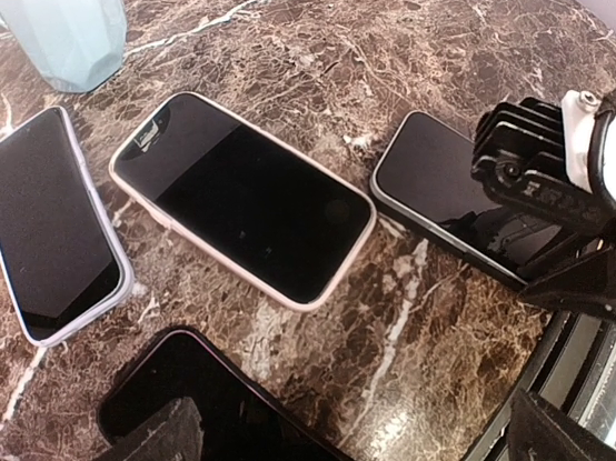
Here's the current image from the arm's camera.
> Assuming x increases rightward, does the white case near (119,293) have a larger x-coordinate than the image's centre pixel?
no
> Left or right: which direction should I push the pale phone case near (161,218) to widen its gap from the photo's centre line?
left
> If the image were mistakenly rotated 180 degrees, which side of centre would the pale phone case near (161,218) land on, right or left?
right
